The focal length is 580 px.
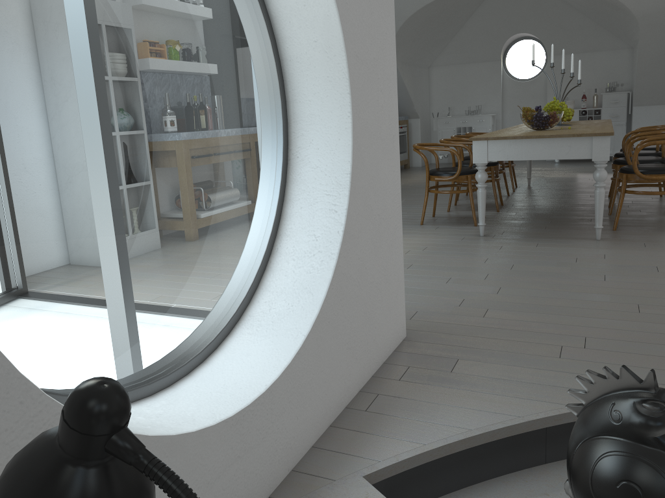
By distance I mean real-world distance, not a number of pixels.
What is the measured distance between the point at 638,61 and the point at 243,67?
29586 millimetres

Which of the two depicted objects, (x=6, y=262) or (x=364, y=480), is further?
(x=6, y=262)

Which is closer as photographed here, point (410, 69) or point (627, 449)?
point (627, 449)

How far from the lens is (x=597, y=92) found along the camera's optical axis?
33.2 feet

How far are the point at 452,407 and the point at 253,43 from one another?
53.9 ft

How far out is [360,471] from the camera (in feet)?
5.49

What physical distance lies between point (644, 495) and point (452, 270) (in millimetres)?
2474

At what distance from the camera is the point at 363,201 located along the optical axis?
7.02 feet

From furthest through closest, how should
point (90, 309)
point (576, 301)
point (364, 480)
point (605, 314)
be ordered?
point (90, 309)
point (576, 301)
point (605, 314)
point (364, 480)

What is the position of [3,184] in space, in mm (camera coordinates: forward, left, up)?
(17903, 10230, 1473)

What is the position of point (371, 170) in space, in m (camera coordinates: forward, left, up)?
(2.21, -0.15, 0.23)

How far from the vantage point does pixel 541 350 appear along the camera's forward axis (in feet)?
7.95

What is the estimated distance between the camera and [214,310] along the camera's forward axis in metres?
17.5

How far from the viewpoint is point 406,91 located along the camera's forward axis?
1014 centimetres

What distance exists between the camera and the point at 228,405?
1.47 meters

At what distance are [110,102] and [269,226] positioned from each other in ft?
149

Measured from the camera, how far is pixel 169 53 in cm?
3438

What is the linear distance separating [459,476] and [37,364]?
18.0 meters

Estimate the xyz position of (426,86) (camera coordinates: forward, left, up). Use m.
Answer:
(11.17, -1.83, 2.82)

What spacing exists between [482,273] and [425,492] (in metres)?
2.01

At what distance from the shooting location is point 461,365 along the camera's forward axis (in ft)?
7.63

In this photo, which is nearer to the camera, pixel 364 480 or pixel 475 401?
pixel 364 480

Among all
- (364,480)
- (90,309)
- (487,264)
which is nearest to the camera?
(364,480)
